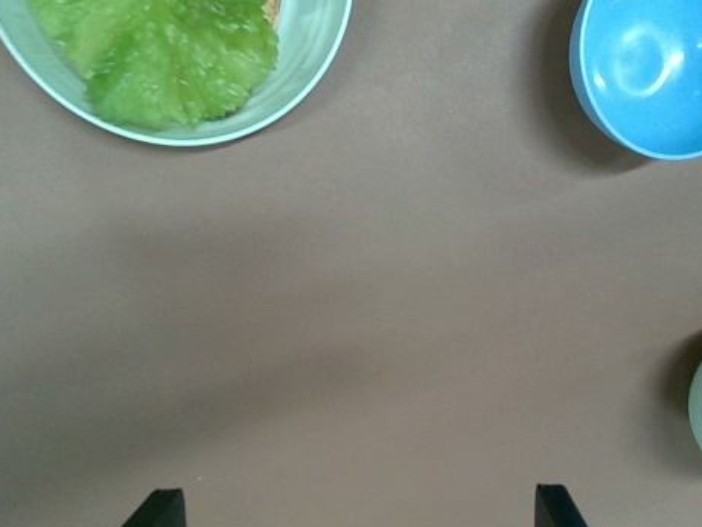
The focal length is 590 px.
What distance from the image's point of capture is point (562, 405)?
0.432 meters

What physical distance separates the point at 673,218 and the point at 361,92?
24.5 centimetres

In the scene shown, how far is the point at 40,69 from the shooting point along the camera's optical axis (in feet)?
1.107

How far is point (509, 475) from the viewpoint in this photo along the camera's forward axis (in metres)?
0.438

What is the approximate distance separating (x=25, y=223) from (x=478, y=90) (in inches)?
11.64

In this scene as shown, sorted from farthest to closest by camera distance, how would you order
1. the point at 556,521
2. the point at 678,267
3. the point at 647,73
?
the point at 678,267
the point at 647,73
the point at 556,521

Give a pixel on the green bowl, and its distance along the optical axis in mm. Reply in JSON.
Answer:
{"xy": [701, 393], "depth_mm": 401}

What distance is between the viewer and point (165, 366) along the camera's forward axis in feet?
1.304

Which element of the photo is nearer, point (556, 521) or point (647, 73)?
point (556, 521)

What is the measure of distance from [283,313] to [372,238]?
0.253 ft

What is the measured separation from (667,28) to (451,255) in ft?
0.684

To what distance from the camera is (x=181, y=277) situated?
389 millimetres

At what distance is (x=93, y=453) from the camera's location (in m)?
0.403

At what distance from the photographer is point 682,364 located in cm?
43.6

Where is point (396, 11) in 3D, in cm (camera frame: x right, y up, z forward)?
(2.9, 15.9, 37.2)

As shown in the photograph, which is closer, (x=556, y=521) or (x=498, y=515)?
(x=556, y=521)

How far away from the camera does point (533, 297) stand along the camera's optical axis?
16.32 inches

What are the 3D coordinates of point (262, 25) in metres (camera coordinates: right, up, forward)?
(-0.048, 0.132, 0.334)
